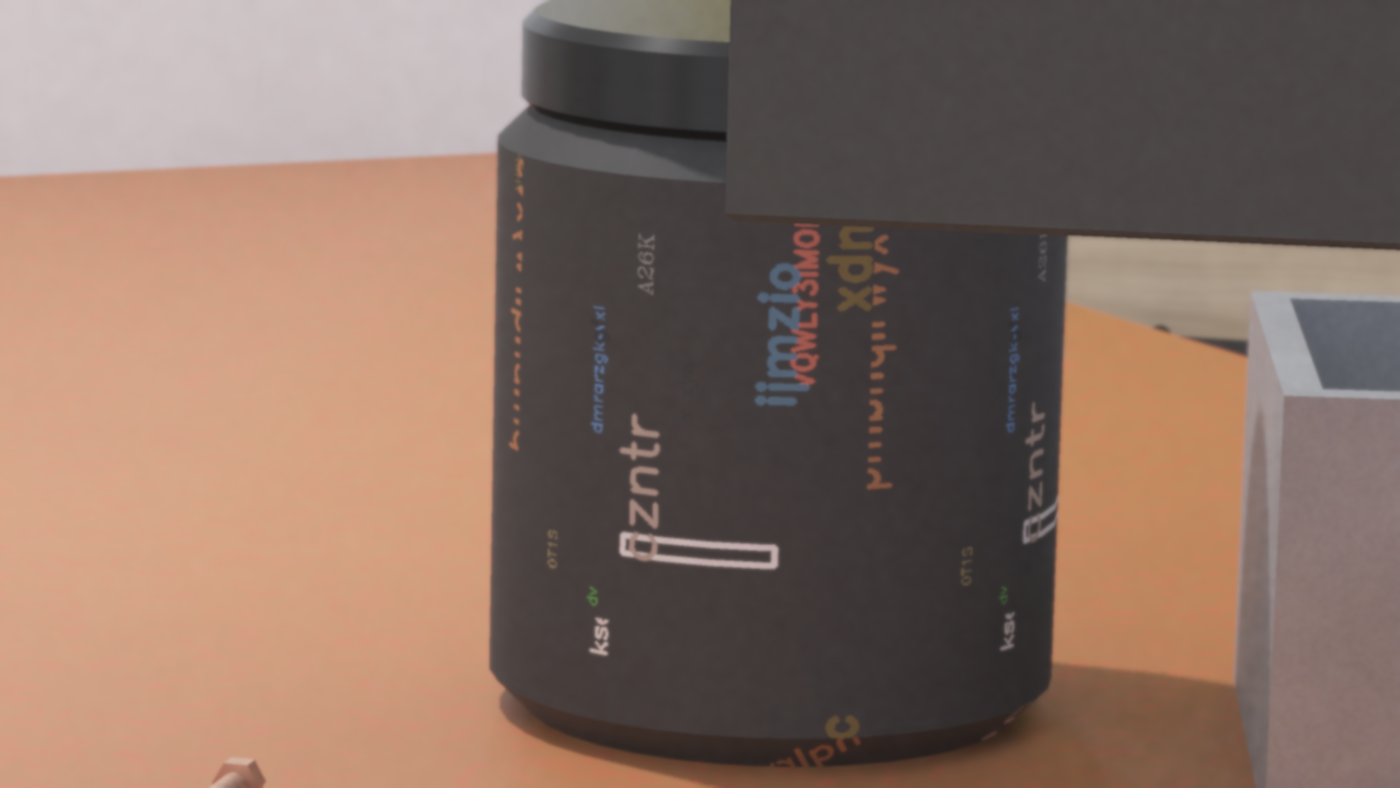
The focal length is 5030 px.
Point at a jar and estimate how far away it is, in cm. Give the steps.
Location: (753, 433)
Edge pixels: (493, 379), (1062, 388)
Apparent size = √((1062 - 493)² + (388 - 379)²) = 569 px
True size ≈ 8.7 cm
Distance from the camera = focal length × true size / apparent size = 5030 × 8.7 / 569 = 76.9 cm
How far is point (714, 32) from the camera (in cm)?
74.9
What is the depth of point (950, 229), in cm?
55.9
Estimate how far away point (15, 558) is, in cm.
88.4
